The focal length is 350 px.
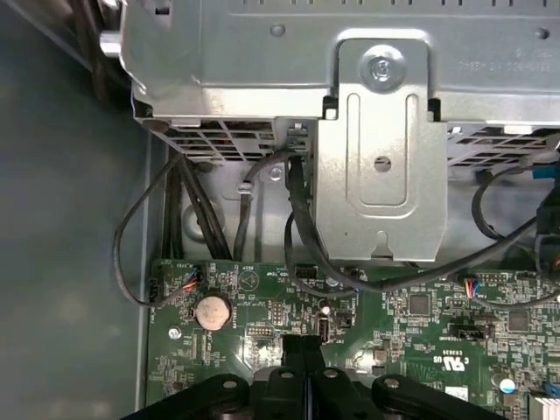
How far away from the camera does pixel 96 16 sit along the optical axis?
0.116 meters

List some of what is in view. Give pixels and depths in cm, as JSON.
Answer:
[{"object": "metal drive cage", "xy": [375, 166], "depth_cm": 12.9}, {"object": "green board", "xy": [395, 324], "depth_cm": 20.5}]

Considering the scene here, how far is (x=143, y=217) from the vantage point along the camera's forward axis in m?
0.205

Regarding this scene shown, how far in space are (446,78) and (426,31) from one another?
0.064ft

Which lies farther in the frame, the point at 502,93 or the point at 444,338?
the point at 444,338

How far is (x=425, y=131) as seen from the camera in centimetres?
12.9

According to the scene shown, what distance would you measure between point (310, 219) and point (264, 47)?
0.225 ft

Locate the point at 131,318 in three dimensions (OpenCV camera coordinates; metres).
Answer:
(-0.082, 0.058, 0.194)

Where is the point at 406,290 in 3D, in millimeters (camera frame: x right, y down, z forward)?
(77, 46, 206)

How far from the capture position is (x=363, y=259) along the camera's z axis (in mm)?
128

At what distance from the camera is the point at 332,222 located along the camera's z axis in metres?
0.128

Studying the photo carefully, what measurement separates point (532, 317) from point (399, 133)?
0.514 ft

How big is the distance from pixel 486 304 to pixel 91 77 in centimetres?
23.7

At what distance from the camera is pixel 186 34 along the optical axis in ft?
0.397

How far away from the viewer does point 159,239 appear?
0.223 meters

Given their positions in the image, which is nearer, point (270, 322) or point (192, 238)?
point (270, 322)

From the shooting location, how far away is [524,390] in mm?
200

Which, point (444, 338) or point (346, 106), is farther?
point (444, 338)
